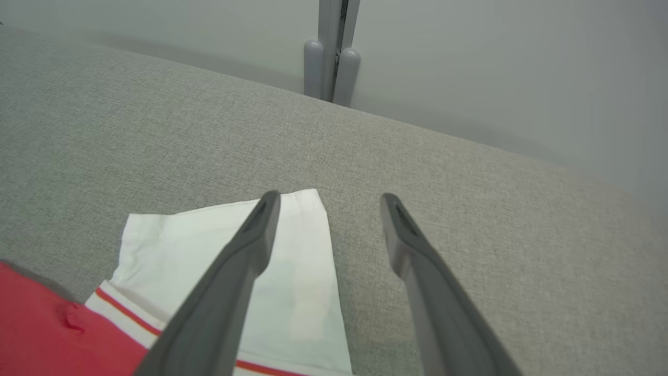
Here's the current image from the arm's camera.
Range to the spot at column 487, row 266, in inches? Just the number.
7.5

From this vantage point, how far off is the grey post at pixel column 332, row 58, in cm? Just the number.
50.0

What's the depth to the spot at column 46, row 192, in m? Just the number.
0.176

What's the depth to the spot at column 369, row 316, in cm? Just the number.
16.3

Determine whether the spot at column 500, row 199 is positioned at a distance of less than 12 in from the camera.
yes

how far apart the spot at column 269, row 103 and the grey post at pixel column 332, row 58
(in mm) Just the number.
308

